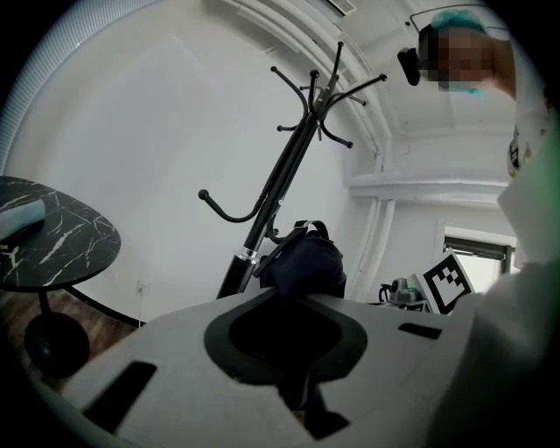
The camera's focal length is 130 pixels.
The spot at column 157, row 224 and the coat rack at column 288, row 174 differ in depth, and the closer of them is the coat rack at column 288, row 174.
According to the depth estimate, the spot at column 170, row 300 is 64 centimetres from the camera.
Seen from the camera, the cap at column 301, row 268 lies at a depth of 11 centimetres.
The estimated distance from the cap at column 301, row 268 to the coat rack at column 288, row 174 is 21 centimetres.
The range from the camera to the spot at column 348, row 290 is 122 centimetres.
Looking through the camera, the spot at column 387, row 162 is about 117 centimetres away.
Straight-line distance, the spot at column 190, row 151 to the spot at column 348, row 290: 180 centimetres.
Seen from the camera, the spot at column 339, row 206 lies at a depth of 150 centimetres.
